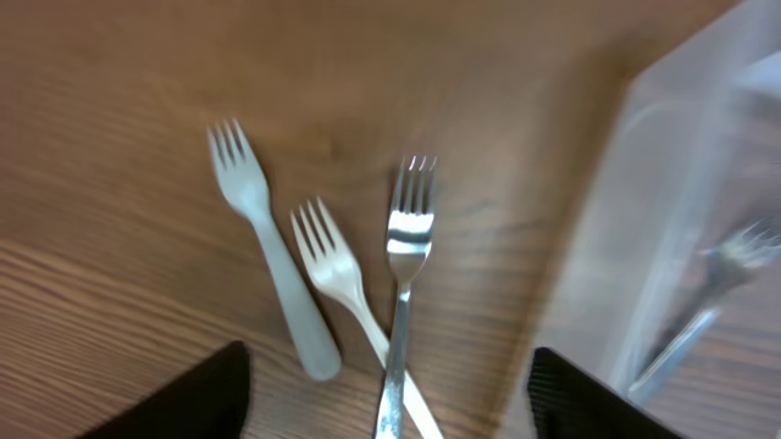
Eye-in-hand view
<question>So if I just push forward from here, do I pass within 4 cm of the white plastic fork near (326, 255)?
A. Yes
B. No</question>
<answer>B</answer>
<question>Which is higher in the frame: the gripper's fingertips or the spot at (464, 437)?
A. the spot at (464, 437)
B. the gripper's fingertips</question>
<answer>B</answer>
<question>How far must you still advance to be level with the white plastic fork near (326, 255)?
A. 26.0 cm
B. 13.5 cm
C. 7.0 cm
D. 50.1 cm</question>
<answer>B</answer>
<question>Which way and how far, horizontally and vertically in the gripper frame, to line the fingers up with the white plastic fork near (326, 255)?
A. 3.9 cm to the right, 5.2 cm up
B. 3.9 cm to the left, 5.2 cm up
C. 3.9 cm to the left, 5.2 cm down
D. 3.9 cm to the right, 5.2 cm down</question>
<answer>C</answer>
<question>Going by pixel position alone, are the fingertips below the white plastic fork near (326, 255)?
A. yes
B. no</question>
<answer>A</answer>
